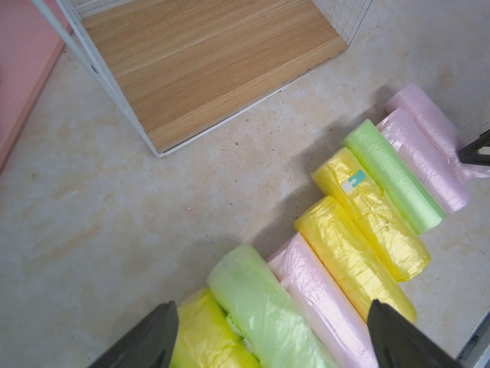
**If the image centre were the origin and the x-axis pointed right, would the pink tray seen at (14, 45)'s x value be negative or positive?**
negative

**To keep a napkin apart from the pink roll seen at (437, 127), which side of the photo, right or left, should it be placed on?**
left

